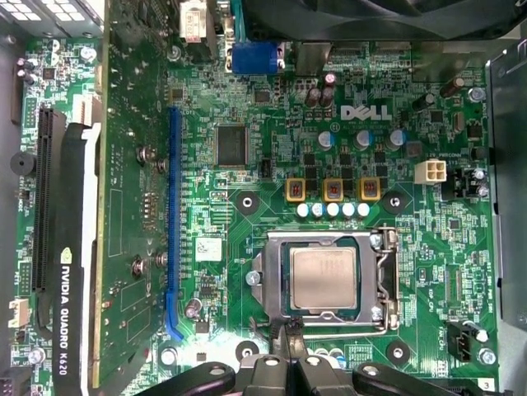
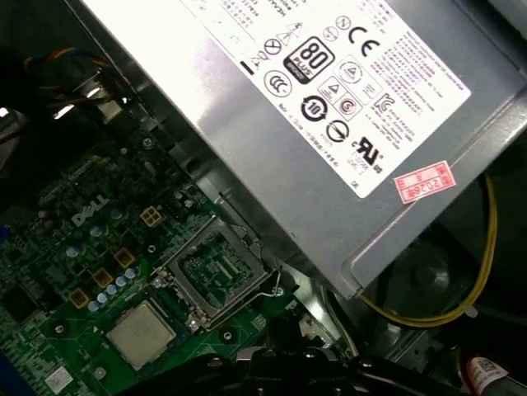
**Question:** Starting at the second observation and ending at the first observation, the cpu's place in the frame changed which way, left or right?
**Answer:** right

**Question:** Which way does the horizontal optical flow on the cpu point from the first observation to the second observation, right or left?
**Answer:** left

